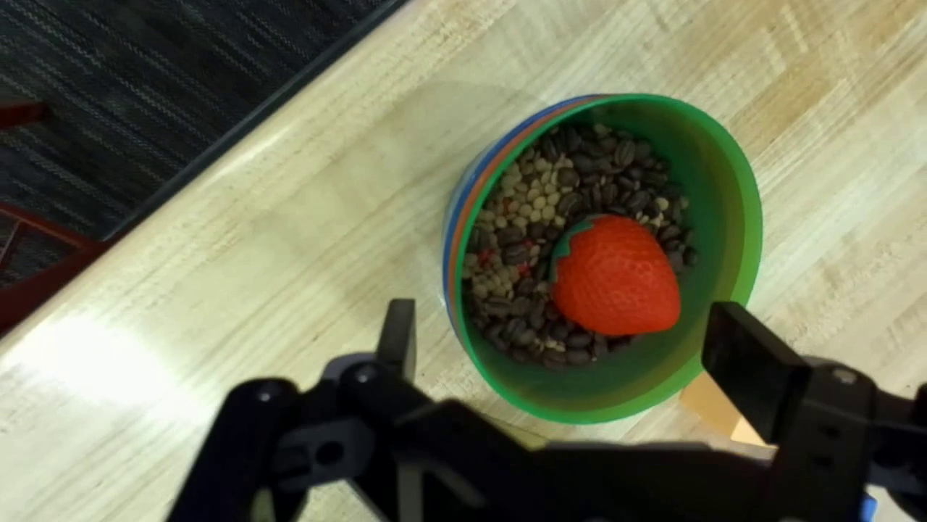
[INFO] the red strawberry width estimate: 1.8 inches
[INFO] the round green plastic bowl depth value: 8.5 inches
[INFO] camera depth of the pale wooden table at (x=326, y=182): 8.2 inches
